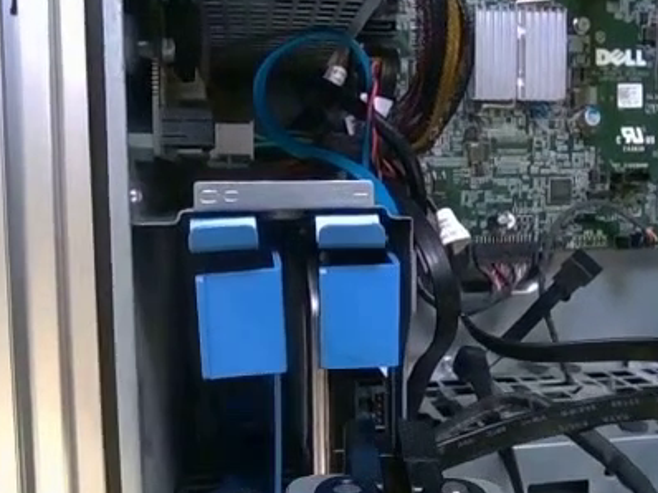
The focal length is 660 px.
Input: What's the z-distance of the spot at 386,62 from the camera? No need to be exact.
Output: Close to 11 in.
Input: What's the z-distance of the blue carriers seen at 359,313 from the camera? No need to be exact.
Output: Close to 6 in.
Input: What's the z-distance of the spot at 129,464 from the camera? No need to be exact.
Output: Close to 6 in.
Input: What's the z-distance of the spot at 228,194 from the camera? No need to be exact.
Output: Close to 6 in.
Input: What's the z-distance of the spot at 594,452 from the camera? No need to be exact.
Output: Close to 9 in.
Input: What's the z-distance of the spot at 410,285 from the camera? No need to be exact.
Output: Close to 7 in.
